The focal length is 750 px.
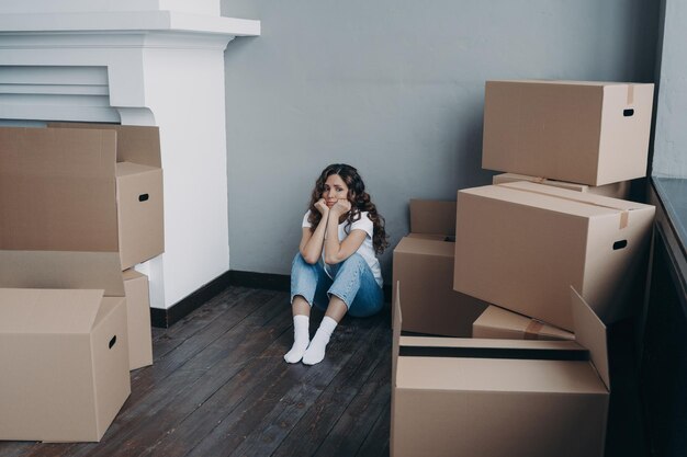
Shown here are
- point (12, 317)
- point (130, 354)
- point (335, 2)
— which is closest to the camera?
point (12, 317)

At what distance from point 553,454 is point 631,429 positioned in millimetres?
701

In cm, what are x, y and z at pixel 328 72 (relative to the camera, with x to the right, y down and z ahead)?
(-6, -66, 317)

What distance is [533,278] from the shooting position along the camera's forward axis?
215 cm

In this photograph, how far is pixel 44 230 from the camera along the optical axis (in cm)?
247

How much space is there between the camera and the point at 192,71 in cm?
305

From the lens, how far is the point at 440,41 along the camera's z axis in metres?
2.99

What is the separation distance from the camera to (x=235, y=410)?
2326 mm

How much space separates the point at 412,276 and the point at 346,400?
2.10ft

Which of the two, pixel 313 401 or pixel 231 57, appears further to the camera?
pixel 231 57

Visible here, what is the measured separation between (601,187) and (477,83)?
744 mm

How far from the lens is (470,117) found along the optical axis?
9.91 ft

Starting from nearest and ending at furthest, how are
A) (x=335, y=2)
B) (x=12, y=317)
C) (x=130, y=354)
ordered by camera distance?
(x=12, y=317) < (x=130, y=354) < (x=335, y=2)

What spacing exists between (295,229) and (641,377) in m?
1.64

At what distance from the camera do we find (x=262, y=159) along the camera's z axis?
335 centimetres

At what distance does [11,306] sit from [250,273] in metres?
1.49

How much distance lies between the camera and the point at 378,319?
311 cm

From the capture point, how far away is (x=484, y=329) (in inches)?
84.0

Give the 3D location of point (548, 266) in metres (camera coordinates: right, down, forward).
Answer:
(0.58, 0.11, 2.11)

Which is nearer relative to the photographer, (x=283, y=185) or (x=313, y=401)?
(x=313, y=401)

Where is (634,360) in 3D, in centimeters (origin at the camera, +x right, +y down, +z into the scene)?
(98, 44, 253)

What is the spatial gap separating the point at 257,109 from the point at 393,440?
6.64 feet
